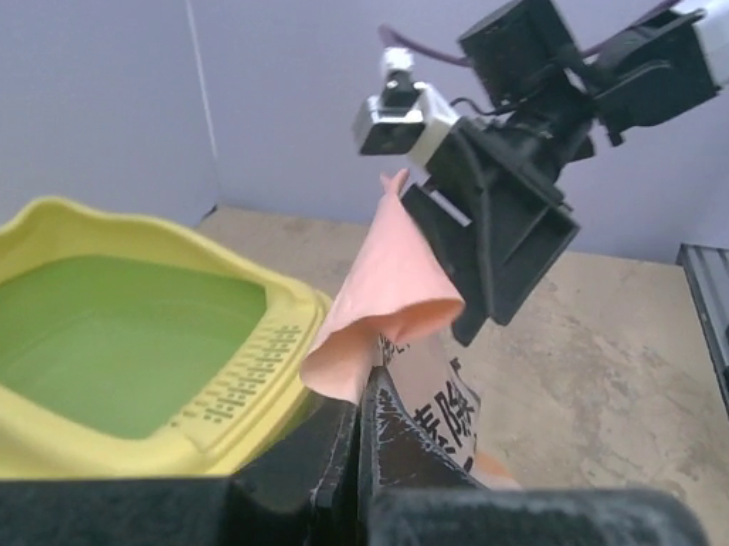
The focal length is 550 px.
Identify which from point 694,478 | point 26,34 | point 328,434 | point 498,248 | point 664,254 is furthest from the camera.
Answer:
point 664,254

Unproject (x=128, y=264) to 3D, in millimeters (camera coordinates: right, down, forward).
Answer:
(-252, -9, 603)

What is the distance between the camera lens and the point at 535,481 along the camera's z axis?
43.7 cm

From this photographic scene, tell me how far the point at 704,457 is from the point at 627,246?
39.5 centimetres

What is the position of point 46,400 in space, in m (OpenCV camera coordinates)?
(-0.296, 0.119, 0.523)

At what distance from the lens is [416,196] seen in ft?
1.289

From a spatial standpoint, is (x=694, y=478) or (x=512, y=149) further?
(x=694, y=478)

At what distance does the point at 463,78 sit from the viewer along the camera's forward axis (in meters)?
0.737

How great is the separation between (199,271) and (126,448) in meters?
0.252

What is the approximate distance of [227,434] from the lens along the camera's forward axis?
367 mm

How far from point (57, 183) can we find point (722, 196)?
0.824 metres

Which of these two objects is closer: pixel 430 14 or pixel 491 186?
pixel 491 186

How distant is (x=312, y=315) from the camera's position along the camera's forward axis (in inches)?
18.99

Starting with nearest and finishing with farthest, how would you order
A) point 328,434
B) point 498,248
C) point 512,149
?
point 328,434 → point 498,248 → point 512,149

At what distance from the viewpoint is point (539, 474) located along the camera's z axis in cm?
44.4

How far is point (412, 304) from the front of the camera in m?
0.127

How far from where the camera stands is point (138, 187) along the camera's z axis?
0.758 m

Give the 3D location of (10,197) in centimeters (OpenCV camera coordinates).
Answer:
(-35.9, -7.6, 57.7)

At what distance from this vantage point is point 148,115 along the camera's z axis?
0.761 metres

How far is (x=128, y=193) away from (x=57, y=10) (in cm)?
22.2

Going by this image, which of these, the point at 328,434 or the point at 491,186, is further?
the point at 491,186

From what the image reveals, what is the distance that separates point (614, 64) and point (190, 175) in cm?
66.9

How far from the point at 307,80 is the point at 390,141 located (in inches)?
18.55
